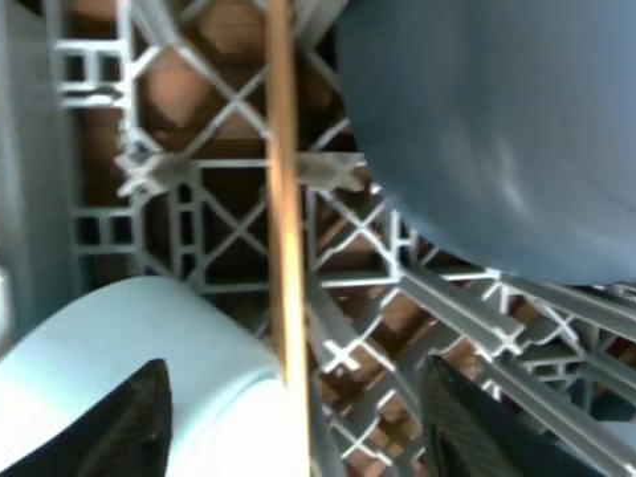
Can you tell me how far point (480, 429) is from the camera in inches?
2.60

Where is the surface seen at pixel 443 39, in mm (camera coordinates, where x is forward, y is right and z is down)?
(114, 33, -53)

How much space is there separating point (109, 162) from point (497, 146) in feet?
0.50

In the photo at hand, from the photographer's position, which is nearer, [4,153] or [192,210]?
[4,153]

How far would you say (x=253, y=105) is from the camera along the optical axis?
179 mm

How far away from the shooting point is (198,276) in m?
0.19

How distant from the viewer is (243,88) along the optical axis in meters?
0.17

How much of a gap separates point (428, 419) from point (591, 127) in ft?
0.31

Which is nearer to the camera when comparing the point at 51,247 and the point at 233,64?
the point at 51,247

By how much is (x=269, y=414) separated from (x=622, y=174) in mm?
126

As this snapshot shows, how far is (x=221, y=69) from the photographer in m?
0.18

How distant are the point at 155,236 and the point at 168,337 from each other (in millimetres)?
81

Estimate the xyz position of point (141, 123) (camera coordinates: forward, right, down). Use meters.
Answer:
(0.177, -0.074, -0.048)

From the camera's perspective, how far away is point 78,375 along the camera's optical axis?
0.340 ft

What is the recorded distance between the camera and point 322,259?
19.9cm

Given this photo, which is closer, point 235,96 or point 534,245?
point 534,245

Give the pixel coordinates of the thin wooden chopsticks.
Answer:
(280, 199)

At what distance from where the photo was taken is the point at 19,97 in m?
0.14
